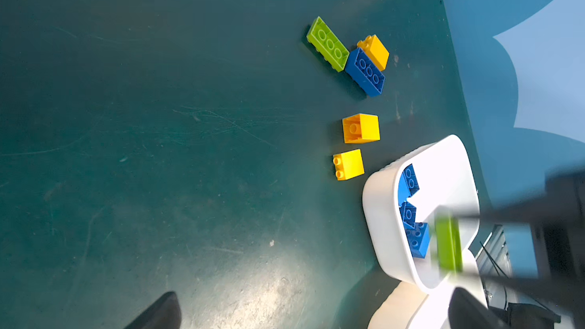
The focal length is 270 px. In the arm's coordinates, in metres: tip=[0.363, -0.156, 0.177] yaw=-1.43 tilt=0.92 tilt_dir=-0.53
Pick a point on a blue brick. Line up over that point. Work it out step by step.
Blue brick: pixel (363, 71)
Going straight down, the gripper lands at: (182, 245)
Gap right in the image: about 0.213 m
Gap up in the image: about 0.202 m
Image right, in the arm's axes = (cos(yaw), sin(yaw)) = (cos(-1.43), sin(-1.43)) = (0.140, -0.990)
Image up, in the arm's axes = (-sin(yaw), cos(yaw)) = (0.990, 0.140)
Move = gap right * image right + gap up * image up = 0.213 * (0.140, -0.990) + 0.202 * (0.990, 0.140) = (0.230, -0.183) m
New position = tip + move = (0.363, -0.156) + (0.230, -0.183) = (0.593, -0.339) m
Distance to move = sqrt(0.230^2 + (-0.183)^2) = 0.294 m
Lined up already (within 0.02 m)? 0.294 >= 0.02, so no
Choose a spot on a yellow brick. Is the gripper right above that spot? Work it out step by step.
Yellow brick: pixel (360, 126)
Going straight down, the gripper lands at: (182, 245)
Gap right in the image: about 0.192 m
Gap up in the image: about 0.121 m
Image right, in the arm's axes = (cos(yaw), sin(yaw)) = (cos(-1.43), sin(-1.43)) = (0.140, -0.990)
Image up, in the arm's axes = (-sin(yaw), cos(yaw)) = (0.990, 0.140)
Move = gap right * image right + gap up * image up = 0.192 * (0.140, -0.990) + 0.121 * (0.990, 0.140) = (0.147, -0.173) m
New position = tip + move = (0.363, -0.156) + (0.147, -0.173) = (0.510, -0.329) m
Distance to move = sqrt(0.147^2 + (-0.173)^2) = 0.227 m
Lined up (within 0.02 m)? 0.227 >= 0.02, so no
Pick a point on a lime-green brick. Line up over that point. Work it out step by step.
Lime-green brick: pixel (320, 37)
Going straight down, the gripper lands at: (182, 245)
Gap right in the image: about 0.138 m
Gap up in the image: about 0.226 m
Image right, in the arm's axes = (cos(yaw), sin(yaw)) = (cos(-1.43), sin(-1.43)) = (0.140, -0.990)
Image up, in the arm's axes = (-sin(yaw), cos(yaw)) = (0.990, 0.140)
Move = gap right * image right + gap up * image up = 0.138 * (0.140, -0.990) + 0.226 * (0.990, 0.140) = (0.243, -0.105) m
New position = tip + move = (0.363, -0.156) + (0.243, -0.105) = (0.606, -0.261) m
Distance to move = sqrt(0.243^2 + (-0.105)^2) = 0.265 m
Lined up already (within 0.02 m)? 0.265 >= 0.02, so no
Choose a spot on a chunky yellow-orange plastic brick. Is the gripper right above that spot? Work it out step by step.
Chunky yellow-orange plastic brick: pixel (373, 48)
Going straight down, the gripper lands at: (182, 245)
Gap right in the image: about 0.221 m
Gap up in the image: about 0.232 m
Image right, in the arm's axes = (cos(yaw), sin(yaw)) = (cos(-1.43), sin(-1.43)) = (0.140, -0.990)
Image up, in the arm's axes = (-sin(yaw), cos(yaw)) = (0.990, 0.140)
Move = gap right * image right + gap up * image up = 0.221 * (0.140, -0.990) + 0.232 * (0.990, 0.140) = (0.261, -0.186) m
New position = tip + move = (0.363, -0.156) + (0.261, -0.186) = (0.624, -0.342) m
Distance to move = sqrt(0.261^2 + (-0.186)^2) = 0.320 m
Lined up (within 0.02 m)? 0.320 >= 0.02, so no
